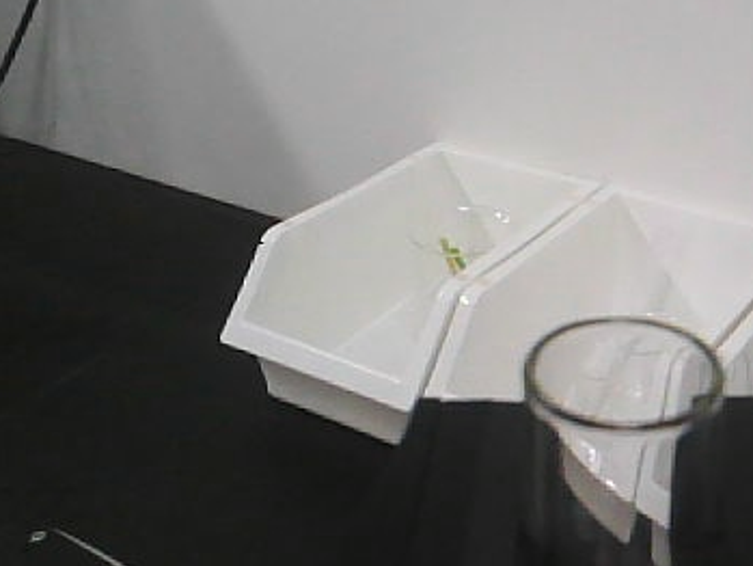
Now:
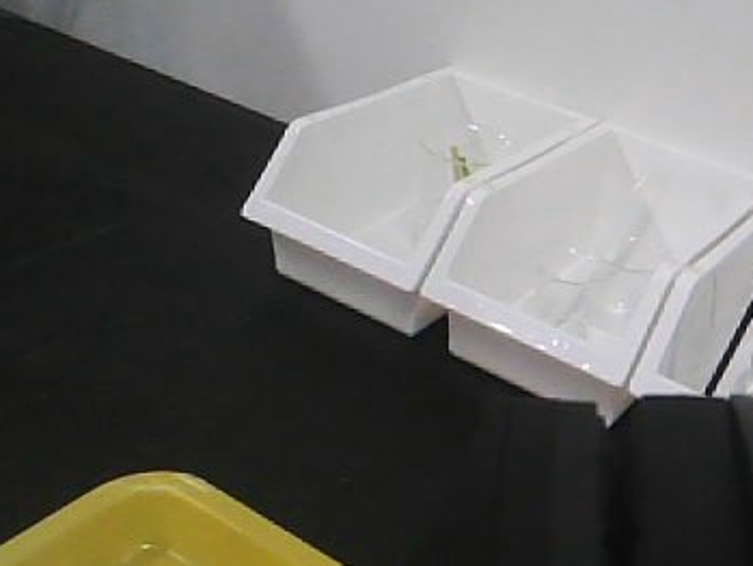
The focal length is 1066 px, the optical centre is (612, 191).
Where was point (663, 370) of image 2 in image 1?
hidden
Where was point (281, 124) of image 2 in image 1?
[265, 221]
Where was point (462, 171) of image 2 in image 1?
[456, 264]
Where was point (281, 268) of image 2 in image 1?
[274, 391]
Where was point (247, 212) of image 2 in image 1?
[226, 338]
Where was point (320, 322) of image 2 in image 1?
[317, 450]
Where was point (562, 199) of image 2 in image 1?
[569, 279]
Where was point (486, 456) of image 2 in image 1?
on the gripper
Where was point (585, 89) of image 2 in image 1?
[583, 152]
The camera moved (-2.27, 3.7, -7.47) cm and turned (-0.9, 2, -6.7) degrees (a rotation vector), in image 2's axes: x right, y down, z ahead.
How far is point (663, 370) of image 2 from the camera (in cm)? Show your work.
Match in image 1: hidden, so can't triangulate
Depth by eye ≈ 63.4 cm
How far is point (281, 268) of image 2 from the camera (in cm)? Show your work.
Match in image 1: (274, 391)
Lens distortion: small
Without the rotation = (274, 391) rotated by (0.9, -2, 6.7) degrees = (213, 333)
Disparity in x = 213 − 281 = -68 px
Pixels from centre = 213 − 612 = -399 px
Depth = (focal length × move right − pixels from centre × move ahead) ÷ disparity = (1066 × (-2.27) − (-399) × (-7.47)) ÷ (-68) = (-2419.82 − 2980.53) ÷ (-68) = -5400.35 ÷ (-68) = 79.4 cm
